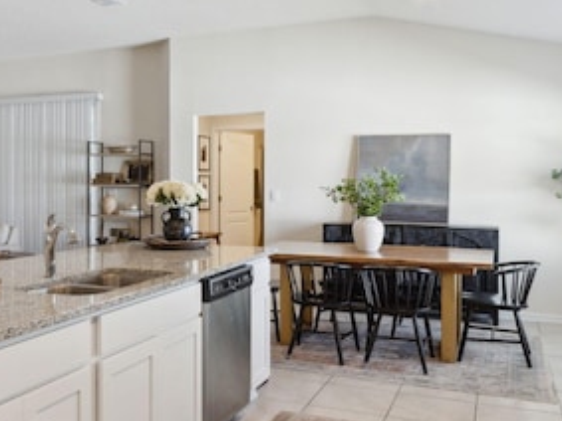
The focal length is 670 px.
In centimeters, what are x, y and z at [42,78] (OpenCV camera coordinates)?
(-297, -165, 801)

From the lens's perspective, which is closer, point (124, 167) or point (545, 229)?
point (545, 229)

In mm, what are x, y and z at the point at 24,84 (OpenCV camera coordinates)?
(-3241, -1595, 8104)

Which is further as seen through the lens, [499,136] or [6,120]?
[6,120]

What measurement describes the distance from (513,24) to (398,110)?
1.29m

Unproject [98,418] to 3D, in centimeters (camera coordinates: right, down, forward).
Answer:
(-62, 70, 224)

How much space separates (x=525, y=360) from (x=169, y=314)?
321 centimetres

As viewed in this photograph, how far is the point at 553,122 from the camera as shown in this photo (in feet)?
20.7

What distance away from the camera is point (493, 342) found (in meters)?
5.37

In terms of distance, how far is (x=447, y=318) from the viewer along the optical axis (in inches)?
193

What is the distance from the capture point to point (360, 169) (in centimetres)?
674

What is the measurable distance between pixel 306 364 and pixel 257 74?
3472 millimetres

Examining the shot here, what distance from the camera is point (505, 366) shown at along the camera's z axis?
489 centimetres

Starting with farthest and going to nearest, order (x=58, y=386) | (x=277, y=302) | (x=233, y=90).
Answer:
1. (x=233, y=90)
2. (x=277, y=302)
3. (x=58, y=386)

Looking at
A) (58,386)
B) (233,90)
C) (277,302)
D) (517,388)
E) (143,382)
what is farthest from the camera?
(233,90)

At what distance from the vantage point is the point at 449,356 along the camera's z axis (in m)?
4.94

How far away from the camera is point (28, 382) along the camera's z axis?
6.16 feet

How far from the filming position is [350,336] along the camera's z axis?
5557mm

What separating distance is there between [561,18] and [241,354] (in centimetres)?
369

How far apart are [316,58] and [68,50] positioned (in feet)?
9.83

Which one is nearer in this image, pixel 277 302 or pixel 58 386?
pixel 58 386

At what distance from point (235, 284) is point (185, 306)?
0.52m

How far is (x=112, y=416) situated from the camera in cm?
232
